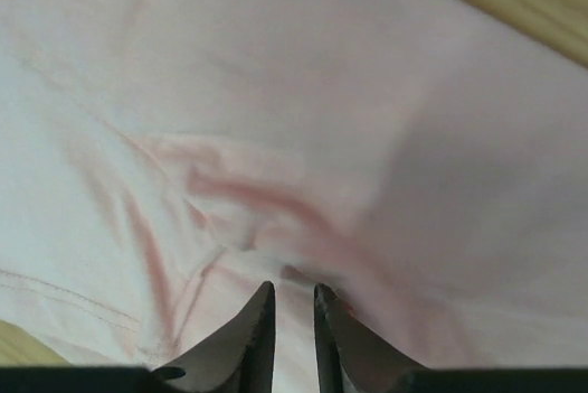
**Is the pink cloth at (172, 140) within 0.9 inches of the gripper's line of approach? (yes/no)**
No

**With 3 inches more along my pointing direction, would I still be short of the pink cloth? (yes/no)**
No

